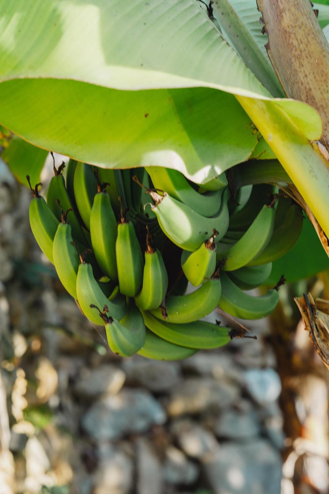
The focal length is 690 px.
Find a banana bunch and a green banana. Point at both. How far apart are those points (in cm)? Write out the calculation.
Banana bunch: pixel (163, 253), depth ≈ 108.2 cm
Green banana: pixel (104, 233), depth ≈ 100.4 cm
Difference in the image plane ≈ 9.0 cm
Depth difference = 108.2 - 100.4 = 7.8 cm
Distance = √(difference in the image plane² + depth difference²) = √(9.0² + 7.8²) = 11.9 cm
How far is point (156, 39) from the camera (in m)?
0.882
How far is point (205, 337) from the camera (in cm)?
107.8
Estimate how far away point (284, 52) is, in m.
0.942
